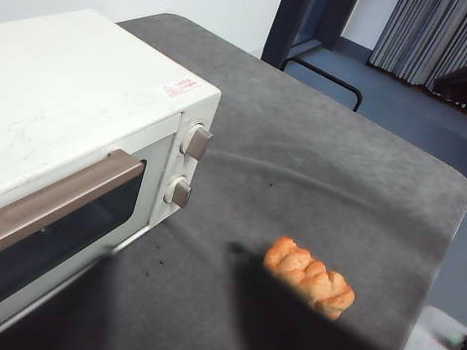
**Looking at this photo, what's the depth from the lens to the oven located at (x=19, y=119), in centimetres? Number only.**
35.0

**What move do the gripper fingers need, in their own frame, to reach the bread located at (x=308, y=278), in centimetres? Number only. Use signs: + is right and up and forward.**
(+15.2, -24.8, +32.7)

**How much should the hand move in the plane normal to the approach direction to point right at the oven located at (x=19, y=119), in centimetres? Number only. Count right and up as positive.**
(-12.1, -3.0)

